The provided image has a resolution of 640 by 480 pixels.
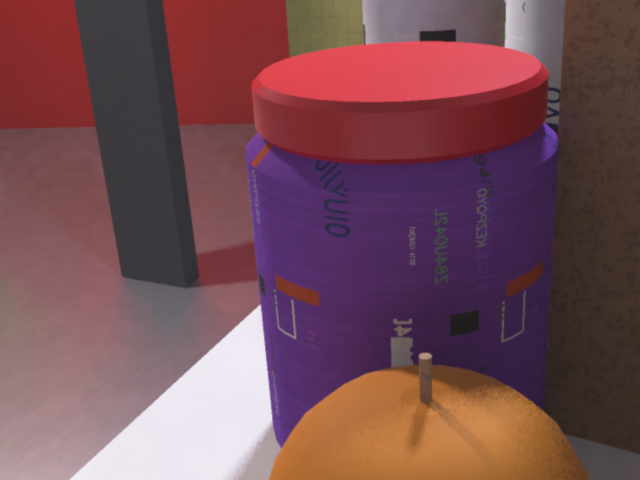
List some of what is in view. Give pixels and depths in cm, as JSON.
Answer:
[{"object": "jar", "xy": [401, 216], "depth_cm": 19.0}]

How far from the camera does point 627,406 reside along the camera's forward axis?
24.1 cm

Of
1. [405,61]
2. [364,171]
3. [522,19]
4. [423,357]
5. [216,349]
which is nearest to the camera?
[423,357]

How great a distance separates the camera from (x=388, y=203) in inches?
7.45

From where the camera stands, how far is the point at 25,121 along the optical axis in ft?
12.316

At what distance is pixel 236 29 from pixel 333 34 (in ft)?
5.353

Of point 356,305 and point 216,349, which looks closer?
point 356,305

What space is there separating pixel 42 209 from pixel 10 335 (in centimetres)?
88.2

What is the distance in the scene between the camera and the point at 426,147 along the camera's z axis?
187 mm

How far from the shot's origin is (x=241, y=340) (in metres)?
0.321

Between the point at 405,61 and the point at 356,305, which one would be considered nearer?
the point at 356,305

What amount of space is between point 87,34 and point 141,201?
426 millimetres

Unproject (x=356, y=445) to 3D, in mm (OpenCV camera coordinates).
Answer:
(7, 39, 157)

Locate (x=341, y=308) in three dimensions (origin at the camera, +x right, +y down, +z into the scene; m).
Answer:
(0.005, 0.017, 0.204)

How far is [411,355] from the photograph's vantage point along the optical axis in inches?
8.06

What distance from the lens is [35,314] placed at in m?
2.050

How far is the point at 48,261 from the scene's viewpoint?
234.9cm

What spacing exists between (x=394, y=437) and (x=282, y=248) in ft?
0.227
